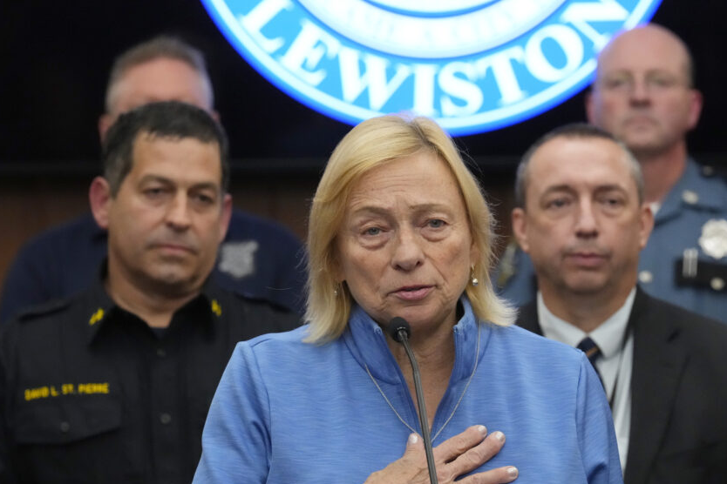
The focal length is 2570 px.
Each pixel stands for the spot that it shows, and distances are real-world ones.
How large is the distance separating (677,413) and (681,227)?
1475mm

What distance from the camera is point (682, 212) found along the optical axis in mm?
6637

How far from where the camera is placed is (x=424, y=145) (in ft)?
13.2

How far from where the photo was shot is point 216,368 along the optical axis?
17.6 ft

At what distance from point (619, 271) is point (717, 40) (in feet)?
8.72

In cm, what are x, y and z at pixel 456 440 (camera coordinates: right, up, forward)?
(14, -30, 382)

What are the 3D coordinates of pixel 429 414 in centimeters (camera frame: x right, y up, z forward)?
(10, -27, 398)

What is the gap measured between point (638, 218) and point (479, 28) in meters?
2.06

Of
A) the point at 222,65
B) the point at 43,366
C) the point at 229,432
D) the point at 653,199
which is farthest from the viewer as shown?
the point at 222,65

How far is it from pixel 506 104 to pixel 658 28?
0.76 metres

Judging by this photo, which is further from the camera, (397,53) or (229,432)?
(397,53)

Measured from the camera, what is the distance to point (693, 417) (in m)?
5.15

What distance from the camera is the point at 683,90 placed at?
22.7 ft

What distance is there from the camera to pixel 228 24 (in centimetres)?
798

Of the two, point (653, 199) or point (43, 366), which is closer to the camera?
point (43, 366)

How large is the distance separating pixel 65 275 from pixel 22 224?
2009 millimetres

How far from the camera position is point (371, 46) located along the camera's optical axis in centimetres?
761

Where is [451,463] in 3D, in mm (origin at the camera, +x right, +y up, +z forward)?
(129, -326, 3774)

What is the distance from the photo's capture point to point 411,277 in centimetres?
394

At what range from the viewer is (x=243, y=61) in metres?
8.07

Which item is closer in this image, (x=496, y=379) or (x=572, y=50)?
(x=496, y=379)

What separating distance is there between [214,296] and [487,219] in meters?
1.42

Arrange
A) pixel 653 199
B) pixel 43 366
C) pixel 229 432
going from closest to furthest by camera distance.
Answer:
pixel 229 432 < pixel 43 366 < pixel 653 199
